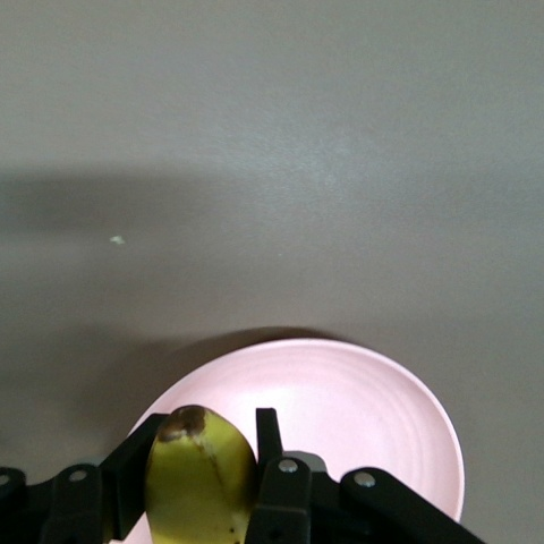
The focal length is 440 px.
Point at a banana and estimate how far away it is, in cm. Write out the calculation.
Position in the image: (203, 475)
Opposite edges: (145, 474), (254, 474)
Size in pixels = 254 − 145 = 109 px
Physical size ≈ 3.1 cm
Depth = focal length × physical size / size in pixels = 440 × 3.1 / 109 = 12.5 cm
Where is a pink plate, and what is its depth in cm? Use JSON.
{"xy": [349, 426], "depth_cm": 24.0}
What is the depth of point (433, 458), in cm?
24.3
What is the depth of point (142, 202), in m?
0.216
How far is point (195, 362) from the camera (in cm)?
23.3
